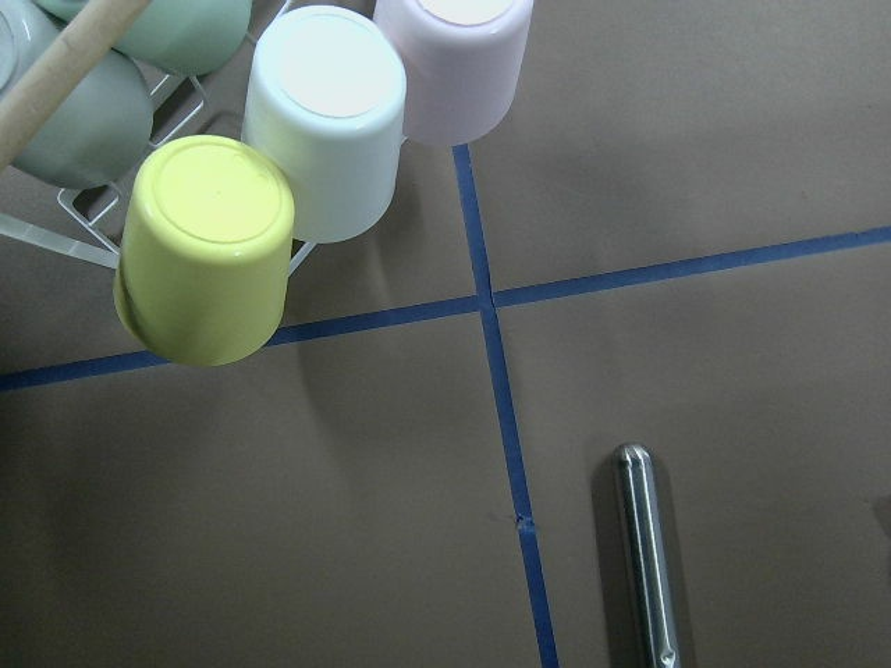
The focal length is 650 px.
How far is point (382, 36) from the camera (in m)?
0.25
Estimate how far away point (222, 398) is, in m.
0.38
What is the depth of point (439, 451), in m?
0.38
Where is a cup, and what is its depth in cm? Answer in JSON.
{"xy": [205, 247], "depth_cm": 23.0}
